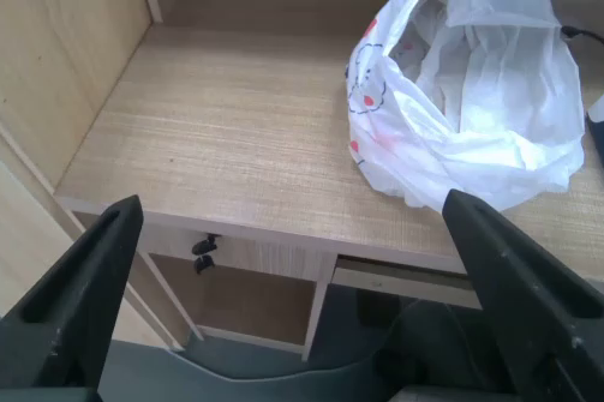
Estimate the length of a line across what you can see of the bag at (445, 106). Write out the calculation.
Real size ≈ 23.4 cm
Endpoints: (348, 106), (581, 106)
Size in pixels = 581 - 348 = 233 px
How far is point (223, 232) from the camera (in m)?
0.420
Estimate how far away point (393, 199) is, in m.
0.412
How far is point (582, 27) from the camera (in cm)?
56.8
